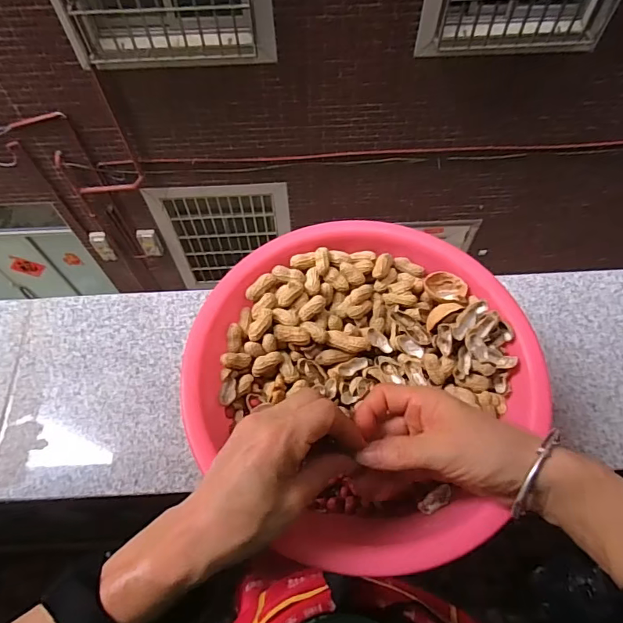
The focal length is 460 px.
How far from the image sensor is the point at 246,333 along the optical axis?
386 millimetres

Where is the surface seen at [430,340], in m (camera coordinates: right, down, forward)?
(0.097, 0.023, 0.375)

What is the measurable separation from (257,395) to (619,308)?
0.371 meters

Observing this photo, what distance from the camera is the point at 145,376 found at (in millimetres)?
435

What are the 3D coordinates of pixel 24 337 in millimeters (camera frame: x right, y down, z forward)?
(-285, 26, 458)

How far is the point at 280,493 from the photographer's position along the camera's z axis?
255 millimetres

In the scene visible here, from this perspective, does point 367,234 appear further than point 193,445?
Yes

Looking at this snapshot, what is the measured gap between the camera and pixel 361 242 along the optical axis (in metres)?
0.412

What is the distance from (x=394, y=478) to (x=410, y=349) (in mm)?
113

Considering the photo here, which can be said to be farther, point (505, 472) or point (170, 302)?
point (170, 302)

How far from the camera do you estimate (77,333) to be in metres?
0.456

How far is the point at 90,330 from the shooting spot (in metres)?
0.457

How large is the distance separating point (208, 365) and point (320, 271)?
0.123 m

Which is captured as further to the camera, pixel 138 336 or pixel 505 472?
pixel 138 336

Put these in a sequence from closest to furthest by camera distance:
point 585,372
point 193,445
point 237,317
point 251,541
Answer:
point 251,541
point 193,445
point 237,317
point 585,372

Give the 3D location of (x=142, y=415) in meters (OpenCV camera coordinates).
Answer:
(-0.154, 0.095, 0.417)

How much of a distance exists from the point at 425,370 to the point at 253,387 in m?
0.140

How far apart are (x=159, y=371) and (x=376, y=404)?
8.87 inches

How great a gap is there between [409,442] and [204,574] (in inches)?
5.40

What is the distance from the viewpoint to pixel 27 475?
395 mm

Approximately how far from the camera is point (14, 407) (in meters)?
0.423

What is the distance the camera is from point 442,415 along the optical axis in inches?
11.47

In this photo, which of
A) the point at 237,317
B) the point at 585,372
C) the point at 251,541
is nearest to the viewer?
the point at 251,541
